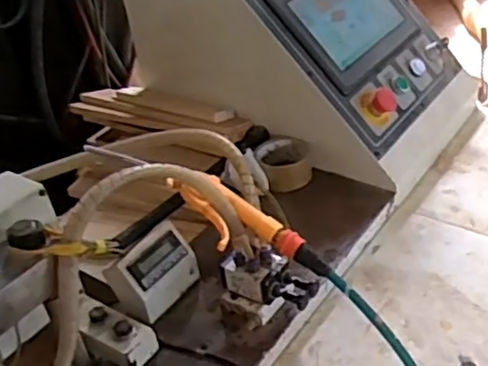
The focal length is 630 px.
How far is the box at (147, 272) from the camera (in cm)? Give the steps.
Edges: (185, 239), (116, 308)
Actual size ≈ 11.5 cm
Size in pixels = √((185 − 116)² + (308 − 239)²) = 98 px
Depth = focal length × actual size / size in pixels = 630 × 11.5 / 98 = 73.9 cm
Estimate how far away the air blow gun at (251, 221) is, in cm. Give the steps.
Edges: (188, 187), (319, 274)
Actual size ≈ 16.5 cm
Size in pixels = √((319 − 188)² + (274 − 187)²) = 157 px
Depth = focal length × actual size / size in pixels = 630 × 16.5 / 157 = 66.2 cm
